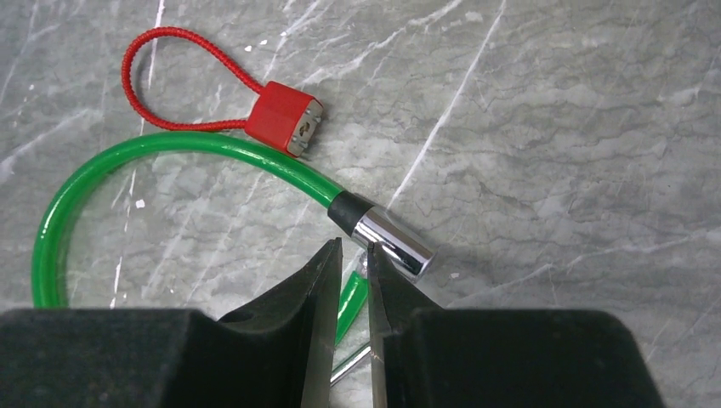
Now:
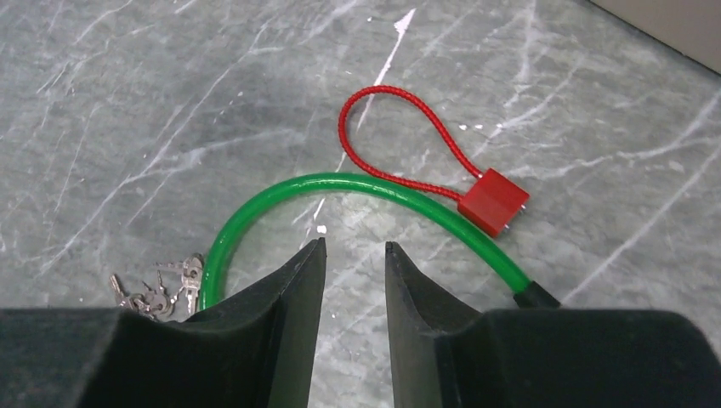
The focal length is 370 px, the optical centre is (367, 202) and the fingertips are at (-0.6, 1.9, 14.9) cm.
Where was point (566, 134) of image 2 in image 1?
[353, 20]
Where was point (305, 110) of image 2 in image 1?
[96, 83]
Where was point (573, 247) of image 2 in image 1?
[387, 142]
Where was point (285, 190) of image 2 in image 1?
[93, 173]
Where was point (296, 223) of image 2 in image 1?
[115, 206]
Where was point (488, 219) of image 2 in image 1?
[274, 137]
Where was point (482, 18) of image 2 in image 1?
out of view
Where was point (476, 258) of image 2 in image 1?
[290, 186]
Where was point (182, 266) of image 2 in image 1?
[22, 285]
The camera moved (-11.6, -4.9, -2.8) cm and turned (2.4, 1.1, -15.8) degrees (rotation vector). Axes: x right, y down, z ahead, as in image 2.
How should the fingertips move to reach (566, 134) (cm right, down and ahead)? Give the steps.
Match in image 1: (353, 20)
Lens distortion: small
Corrected for the turn = (353, 20) rotated by (-2.4, -1.1, 15.8) degrees = (393, 41)
Parallax in x = 393 - 566 = -173 px
Pixels from centre = 393 - 367 = 26 px
Depth = (focal length * move right - pixels from centre * move ahead) / parallax = (370 * (-11.6) - 26 * (-2.8)) / (-173) = (-4292 - (-72.8)) / (-173) = -4219.2 / (-173) = 24.4 cm
Right of the camera: about 13.3 cm
Down from the camera: about -4.5 cm
From the fingertips = (right, down, depth) - fingertips = (13.3, -4.5, 24.4) - (-0.6, 1.9, 14.9) = (13.9, -6.4, 9.5) cm
Between the fingers? no
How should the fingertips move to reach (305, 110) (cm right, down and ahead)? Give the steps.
Match in image 1: (96, 83)
Lens distortion: small
Corrected for the turn = (96, 83) rotated by (-2.4, -1.1, 15.8) degrees = (130, 29)
Parallax in x = 130 - 305 = -175 px
Pixels from centre = 130 - 367 = -237 px
Depth = (focal length * move right - pixels from centre * move ahead) / parallax = (370 * (-11.6) - (-237) * (-2.8)) / (-175) = (-4292 - 663.6) / (-175) = -4955.6 / (-175) = 28.3 cm
Right of the camera = (x - centre x) * depth / focal length = (305 - 367) * 28.3 / 370 = -4.7 cm
Down from the camera = (y - centre y) * depth / focal length = (110 - 202) * 28.3 / 370 = -7.0 cm
From the fingertips = (right, down, depth) - fingertips = (-4.7, -7.0, 28.3) - (-0.6, 1.9, 14.9) = (-4.1, -8.9, 13.4) cm
Between the fingers? no
